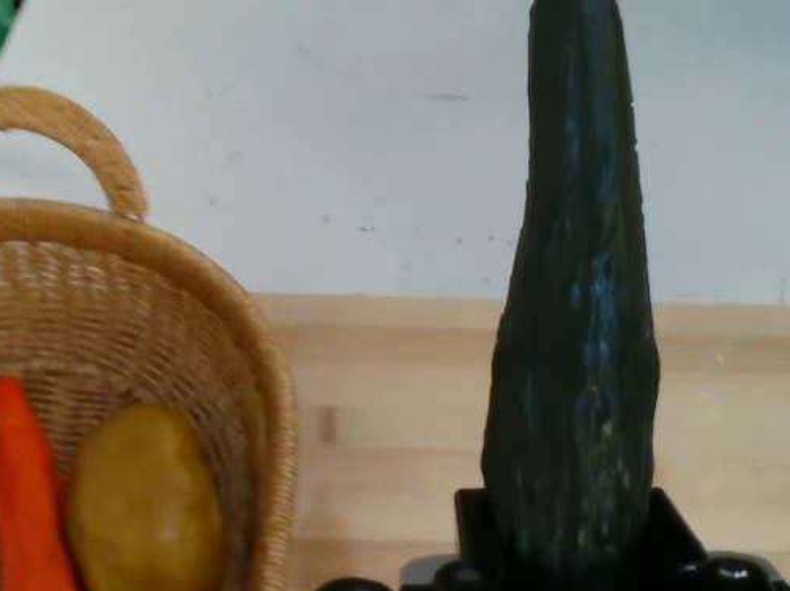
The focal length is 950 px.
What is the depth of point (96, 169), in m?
0.413
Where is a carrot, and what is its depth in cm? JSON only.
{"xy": [33, 582], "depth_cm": 36.6}
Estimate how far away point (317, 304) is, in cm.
50.7
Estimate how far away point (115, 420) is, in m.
0.392
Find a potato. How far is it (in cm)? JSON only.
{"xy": [145, 512], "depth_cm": 36.3}
